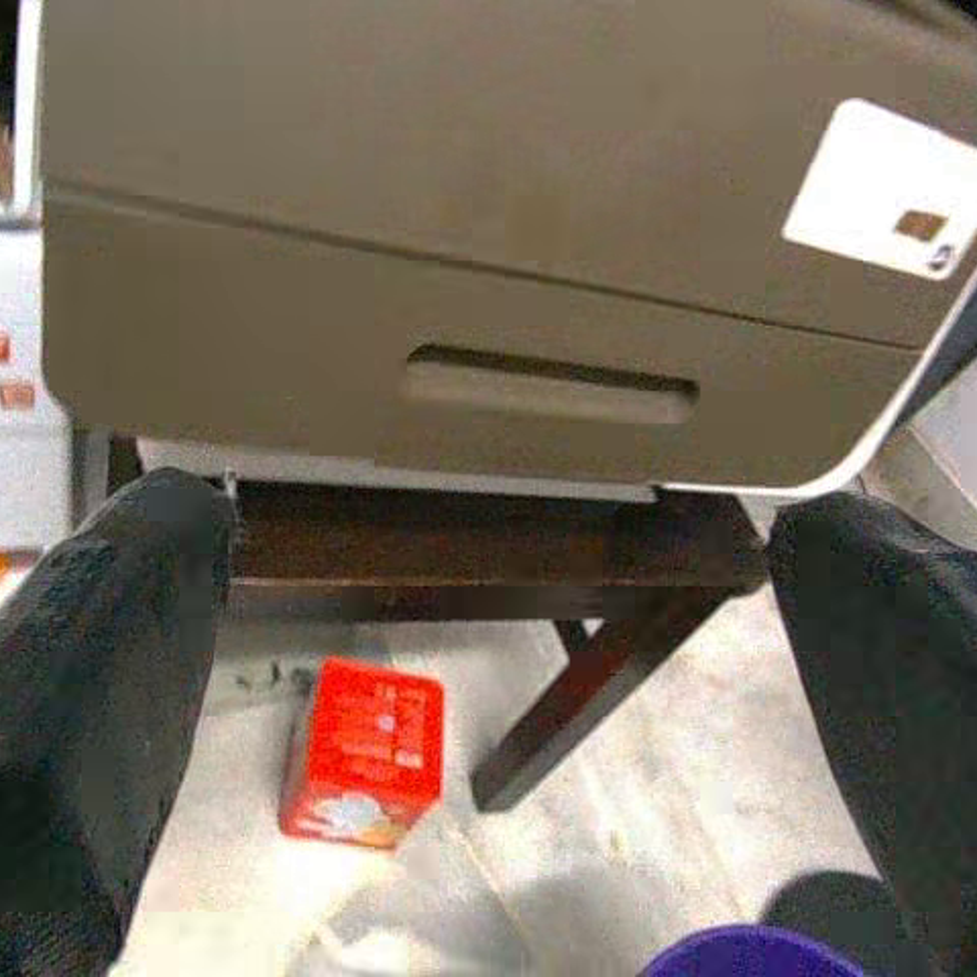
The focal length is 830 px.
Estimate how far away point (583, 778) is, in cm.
86.3
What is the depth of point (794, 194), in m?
0.27
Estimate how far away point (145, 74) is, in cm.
21.1
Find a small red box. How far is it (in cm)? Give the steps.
Position in the image: (367, 750)
Edges: (351, 842), (386, 669)
Apparent span = √((386 − 351)² + (842 − 669)²) = 177 px
Real span ≈ 15.7 cm
Depth = focal length × real span ÷ apparent span = 830 × 15.7 ÷ 177 = 73.6 cm
